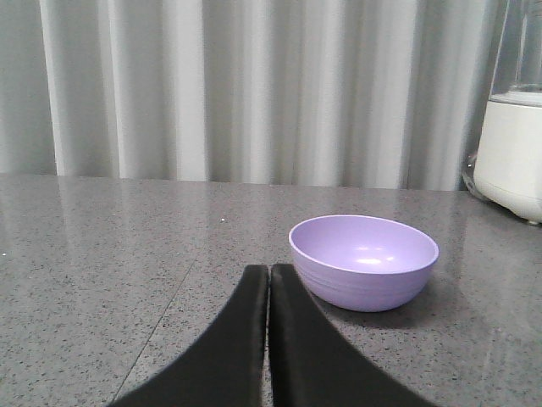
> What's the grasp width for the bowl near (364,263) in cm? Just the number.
11.5
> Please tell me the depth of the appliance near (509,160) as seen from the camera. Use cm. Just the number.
61.1
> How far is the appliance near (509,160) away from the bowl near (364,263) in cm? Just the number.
32.3
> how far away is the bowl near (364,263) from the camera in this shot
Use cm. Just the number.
43.7
